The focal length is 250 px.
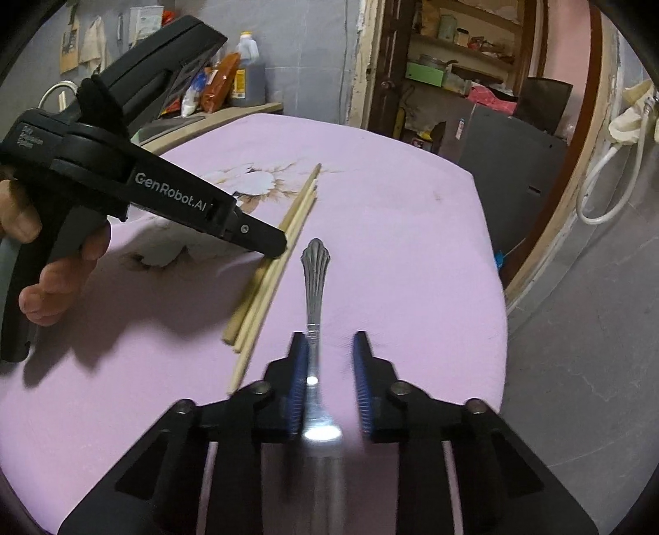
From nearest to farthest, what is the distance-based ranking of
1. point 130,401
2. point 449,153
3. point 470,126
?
1. point 130,401
2. point 470,126
3. point 449,153

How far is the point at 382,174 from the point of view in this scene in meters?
0.285

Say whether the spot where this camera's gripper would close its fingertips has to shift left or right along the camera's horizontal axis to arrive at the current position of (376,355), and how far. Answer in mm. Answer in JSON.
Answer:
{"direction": "right", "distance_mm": 25}

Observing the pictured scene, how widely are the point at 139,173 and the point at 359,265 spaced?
14.2cm

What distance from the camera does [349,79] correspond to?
0.539m

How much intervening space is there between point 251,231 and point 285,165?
175 millimetres

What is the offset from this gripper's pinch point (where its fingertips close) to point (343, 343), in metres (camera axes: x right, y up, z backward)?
(0.008, 0.000, -0.002)

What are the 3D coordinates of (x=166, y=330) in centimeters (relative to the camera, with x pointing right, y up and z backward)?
(-9.5, -3.3, -12.6)

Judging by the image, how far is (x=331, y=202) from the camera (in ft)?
0.752

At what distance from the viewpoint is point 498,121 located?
677mm

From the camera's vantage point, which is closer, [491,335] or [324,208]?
[491,335]

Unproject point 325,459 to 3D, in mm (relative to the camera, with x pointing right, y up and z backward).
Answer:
(0, -80, -88)

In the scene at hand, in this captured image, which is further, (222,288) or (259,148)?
(259,148)

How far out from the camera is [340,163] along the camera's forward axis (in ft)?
0.971

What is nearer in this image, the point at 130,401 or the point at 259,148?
the point at 130,401

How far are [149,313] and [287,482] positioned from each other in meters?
0.126

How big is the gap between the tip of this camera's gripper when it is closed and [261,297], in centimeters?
5.0

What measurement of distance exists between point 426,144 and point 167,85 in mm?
1715

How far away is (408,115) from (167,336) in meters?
2.015

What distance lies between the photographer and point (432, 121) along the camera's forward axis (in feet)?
4.970

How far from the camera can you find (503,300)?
15.8 centimetres

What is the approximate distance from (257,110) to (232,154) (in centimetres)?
37.4

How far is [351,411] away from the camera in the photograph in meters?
0.106

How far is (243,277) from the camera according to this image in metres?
0.162

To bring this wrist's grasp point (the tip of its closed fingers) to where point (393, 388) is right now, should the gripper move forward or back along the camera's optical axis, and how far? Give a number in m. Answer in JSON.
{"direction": "back", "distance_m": 0.049}

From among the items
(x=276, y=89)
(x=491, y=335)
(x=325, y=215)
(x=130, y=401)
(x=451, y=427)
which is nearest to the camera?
(x=451, y=427)

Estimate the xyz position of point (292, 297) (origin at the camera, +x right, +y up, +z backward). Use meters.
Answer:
(-0.021, -0.013, -0.151)
